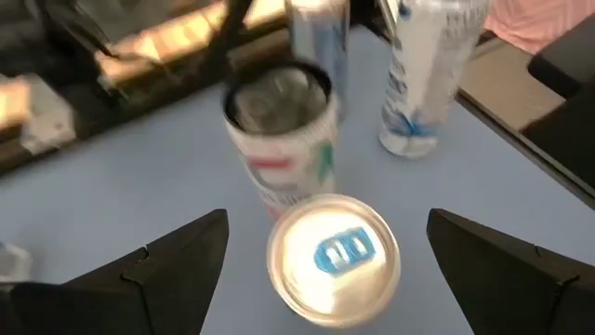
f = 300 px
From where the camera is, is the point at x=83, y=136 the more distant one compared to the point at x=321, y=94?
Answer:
Yes
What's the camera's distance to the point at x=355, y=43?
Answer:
41.2 cm
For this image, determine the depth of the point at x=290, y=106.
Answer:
14.3 cm
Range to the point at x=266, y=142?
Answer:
13.7 cm
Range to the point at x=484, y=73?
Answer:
139.4 cm
